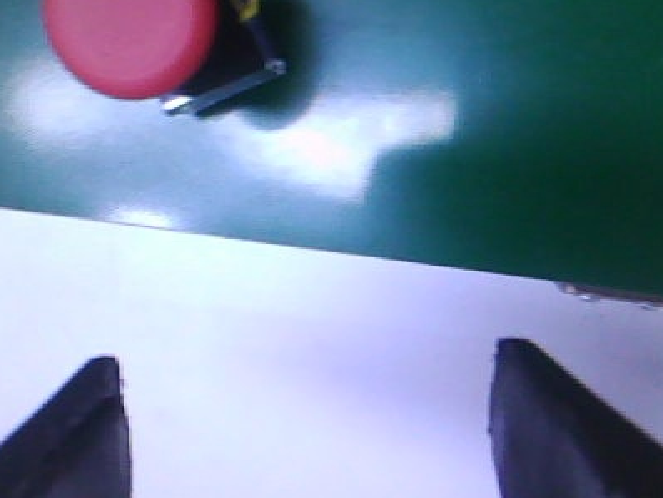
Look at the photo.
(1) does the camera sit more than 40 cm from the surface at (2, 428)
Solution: No
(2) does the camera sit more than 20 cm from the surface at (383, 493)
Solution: Yes
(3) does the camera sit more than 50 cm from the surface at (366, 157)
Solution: No
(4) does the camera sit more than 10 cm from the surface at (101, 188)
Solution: Yes
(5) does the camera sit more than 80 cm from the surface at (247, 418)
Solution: No
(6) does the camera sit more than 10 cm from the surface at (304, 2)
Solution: Yes
